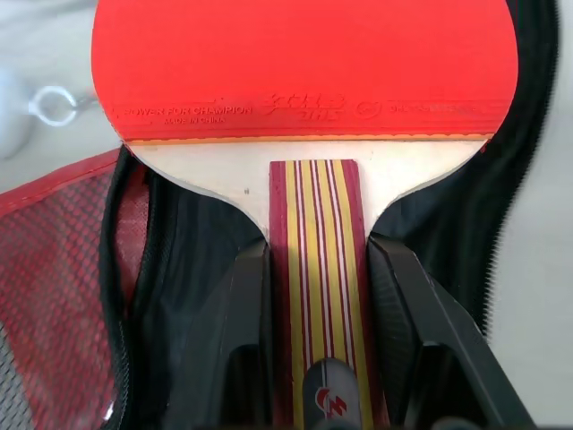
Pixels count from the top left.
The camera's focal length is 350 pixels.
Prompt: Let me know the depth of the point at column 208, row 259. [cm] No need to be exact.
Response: 14

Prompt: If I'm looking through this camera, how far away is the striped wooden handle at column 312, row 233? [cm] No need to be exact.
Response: 9

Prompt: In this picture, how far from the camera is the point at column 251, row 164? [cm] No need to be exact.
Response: 10

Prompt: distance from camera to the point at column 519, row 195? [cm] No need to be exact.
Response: 14

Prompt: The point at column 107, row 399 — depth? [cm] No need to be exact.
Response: 12

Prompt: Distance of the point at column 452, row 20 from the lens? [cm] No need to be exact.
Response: 11

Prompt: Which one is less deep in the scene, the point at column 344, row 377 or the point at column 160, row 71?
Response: point at column 344, row 377

